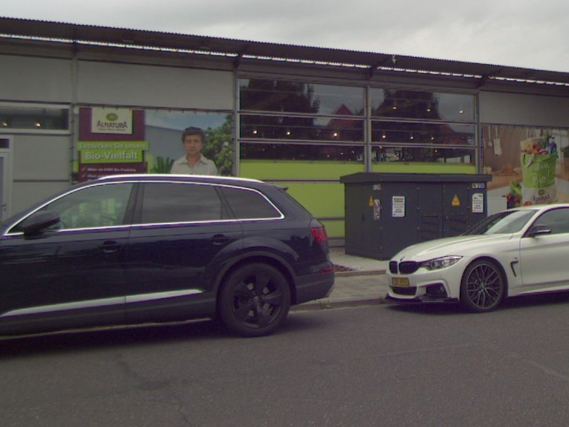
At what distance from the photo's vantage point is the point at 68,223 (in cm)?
667

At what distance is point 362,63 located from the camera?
1723 cm

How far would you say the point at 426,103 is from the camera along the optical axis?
2264 cm

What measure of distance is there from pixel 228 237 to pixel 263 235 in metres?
0.41

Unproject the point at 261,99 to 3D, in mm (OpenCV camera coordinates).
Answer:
(-688, -3441, 19940)

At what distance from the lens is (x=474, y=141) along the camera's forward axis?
18650mm

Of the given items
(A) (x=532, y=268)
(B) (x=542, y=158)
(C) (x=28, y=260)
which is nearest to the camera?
(C) (x=28, y=260)

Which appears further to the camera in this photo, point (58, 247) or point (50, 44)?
point (50, 44)

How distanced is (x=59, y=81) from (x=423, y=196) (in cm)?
872

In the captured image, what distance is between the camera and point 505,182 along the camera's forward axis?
62.2ft

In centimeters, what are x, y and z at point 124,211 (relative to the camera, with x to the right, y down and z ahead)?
(-162, -4, 685)

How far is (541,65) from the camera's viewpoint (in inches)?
700

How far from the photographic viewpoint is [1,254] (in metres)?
6.31

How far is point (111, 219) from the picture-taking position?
6700mm

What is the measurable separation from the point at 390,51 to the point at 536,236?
894cm

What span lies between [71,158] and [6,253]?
938 centimetres

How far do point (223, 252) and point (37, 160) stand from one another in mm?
9744

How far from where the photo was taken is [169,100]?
15.9 meters

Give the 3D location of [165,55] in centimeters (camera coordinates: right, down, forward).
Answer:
(-287, -375, 1589)

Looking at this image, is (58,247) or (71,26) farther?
(71,26)

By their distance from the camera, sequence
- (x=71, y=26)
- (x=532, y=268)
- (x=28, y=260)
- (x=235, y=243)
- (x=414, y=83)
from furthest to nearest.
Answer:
1. (x=414, y=83)
2. (x=71, y=26)
3. (x=532, y=268)
4. (x=235, y=243)
5. (x=28, y=260)

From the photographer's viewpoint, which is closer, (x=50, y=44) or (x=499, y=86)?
(x=50, y=44)

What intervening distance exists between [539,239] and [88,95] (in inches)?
438
